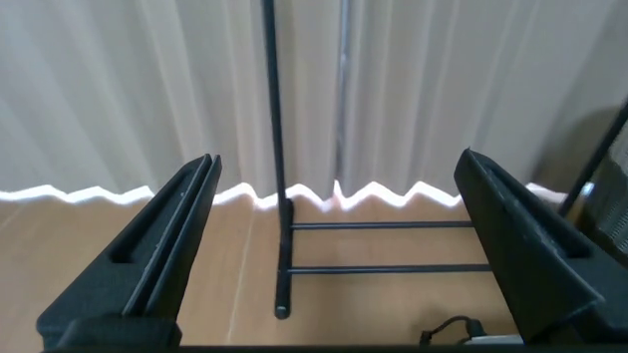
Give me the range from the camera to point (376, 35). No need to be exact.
0.84 m
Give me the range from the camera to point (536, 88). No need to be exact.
0.91 m
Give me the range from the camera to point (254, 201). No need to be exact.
1.15 m
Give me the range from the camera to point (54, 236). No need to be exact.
1.08 m
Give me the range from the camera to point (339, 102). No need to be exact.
0.92 m
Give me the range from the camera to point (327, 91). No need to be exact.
0.90 m
